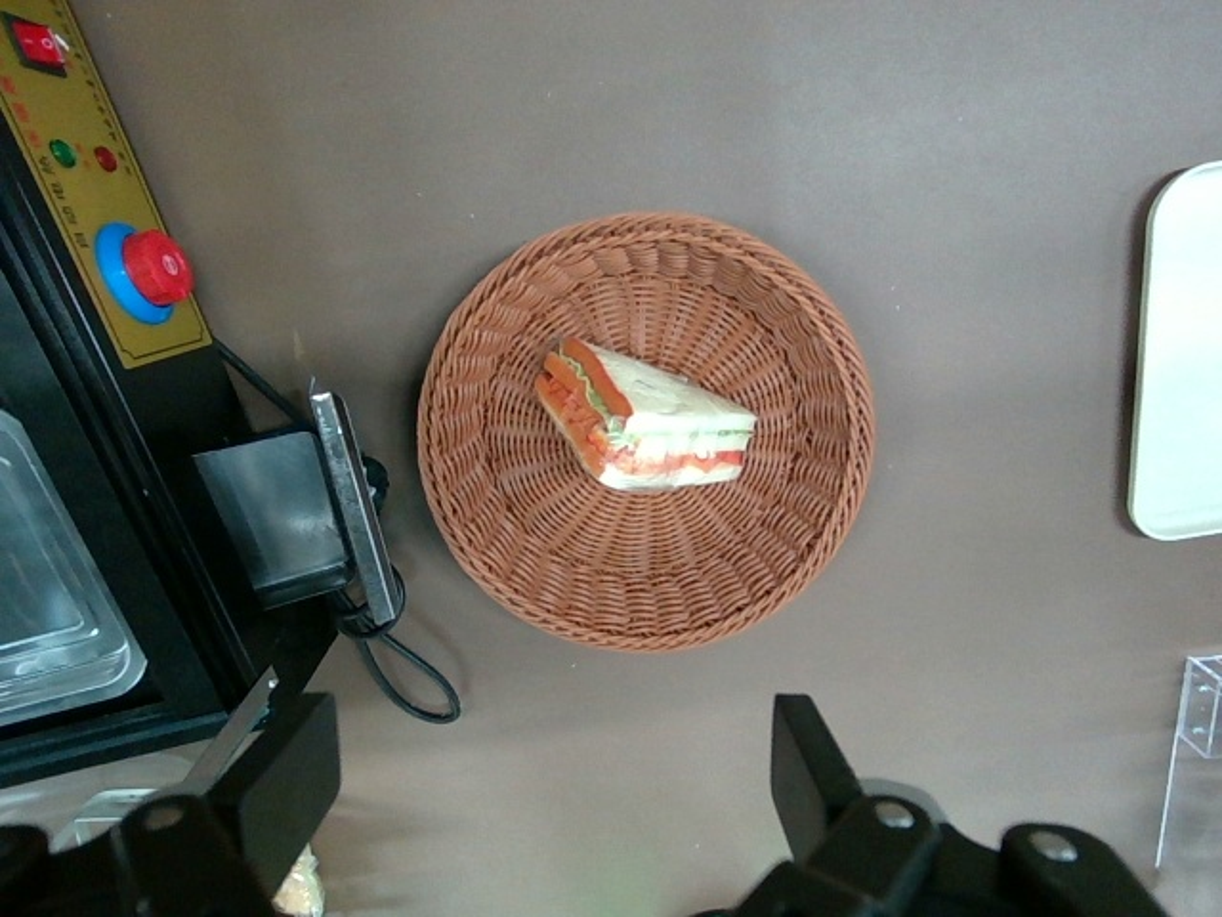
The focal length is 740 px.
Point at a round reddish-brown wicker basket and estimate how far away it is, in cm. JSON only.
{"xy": [478, 518], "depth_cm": 51.1}
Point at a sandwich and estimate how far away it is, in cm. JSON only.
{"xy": [650, 423], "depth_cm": 39.7}
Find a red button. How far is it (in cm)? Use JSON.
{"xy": [142, 270], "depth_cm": 40.6}
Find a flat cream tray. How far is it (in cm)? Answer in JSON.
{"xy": [1184, 362], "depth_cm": 51.7}
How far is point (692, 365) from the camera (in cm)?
49.6
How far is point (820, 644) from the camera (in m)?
0.59
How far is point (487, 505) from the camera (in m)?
0.52
